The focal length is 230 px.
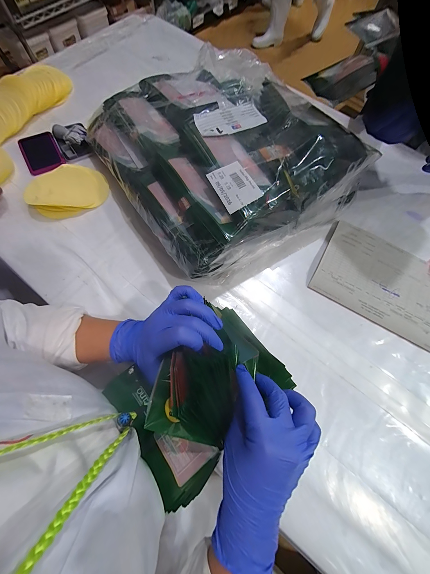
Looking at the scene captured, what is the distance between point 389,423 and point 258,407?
244mm

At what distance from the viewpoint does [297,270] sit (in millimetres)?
409

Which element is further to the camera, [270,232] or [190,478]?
[270,232]

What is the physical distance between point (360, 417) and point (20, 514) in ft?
1.229

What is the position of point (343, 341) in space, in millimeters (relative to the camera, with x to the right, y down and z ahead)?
(204, 86, 362)

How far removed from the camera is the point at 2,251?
1.289 ft

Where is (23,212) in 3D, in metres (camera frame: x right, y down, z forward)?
(-0.347, -0.136, 0.415)

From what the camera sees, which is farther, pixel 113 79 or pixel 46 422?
pixel 113 79

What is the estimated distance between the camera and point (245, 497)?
0.637ft

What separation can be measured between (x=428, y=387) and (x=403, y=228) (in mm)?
292

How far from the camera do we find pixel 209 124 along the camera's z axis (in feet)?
1.102

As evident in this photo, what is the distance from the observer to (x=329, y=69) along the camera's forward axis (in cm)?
33.4

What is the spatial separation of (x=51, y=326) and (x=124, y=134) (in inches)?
12.85

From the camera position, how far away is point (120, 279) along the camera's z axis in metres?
0.381

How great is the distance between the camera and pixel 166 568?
27.4 centimetres

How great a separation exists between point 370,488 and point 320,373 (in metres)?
0.143

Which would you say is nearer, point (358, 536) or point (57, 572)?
point (57, 572)

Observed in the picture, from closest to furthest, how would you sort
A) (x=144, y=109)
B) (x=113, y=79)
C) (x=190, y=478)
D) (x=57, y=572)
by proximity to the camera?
(x=57, y=572) < (x=190, y=478) < (x=144, y=109) < (x=113, y=79)

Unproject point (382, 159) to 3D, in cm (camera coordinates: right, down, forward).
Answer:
(37.6, -28.6, 51.3)

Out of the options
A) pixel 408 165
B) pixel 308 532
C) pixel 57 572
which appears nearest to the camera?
pixel 57 572

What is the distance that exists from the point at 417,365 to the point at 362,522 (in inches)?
8.87

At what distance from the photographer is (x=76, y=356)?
0.292 meters

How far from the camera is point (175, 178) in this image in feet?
1.086
